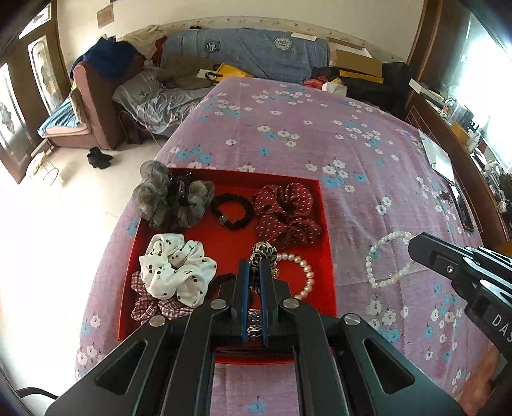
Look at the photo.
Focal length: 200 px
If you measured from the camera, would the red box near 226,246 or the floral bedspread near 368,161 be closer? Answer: The red box.
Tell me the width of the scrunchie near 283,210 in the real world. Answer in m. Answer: About 0.071 m.
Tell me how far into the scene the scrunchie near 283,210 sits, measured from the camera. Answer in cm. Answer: About 25.0 cm.
